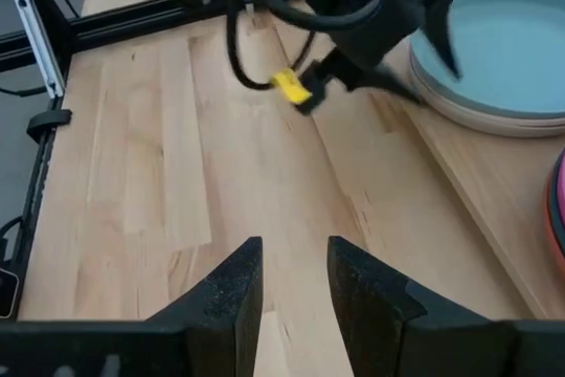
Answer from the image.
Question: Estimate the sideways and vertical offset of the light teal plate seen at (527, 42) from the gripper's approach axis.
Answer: right by 23.4 cm / up by 7.4 cm

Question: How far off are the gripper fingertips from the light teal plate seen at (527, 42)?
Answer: 35.2 cm

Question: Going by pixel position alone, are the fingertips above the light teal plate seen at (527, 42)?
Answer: no

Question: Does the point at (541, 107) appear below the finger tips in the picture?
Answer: no

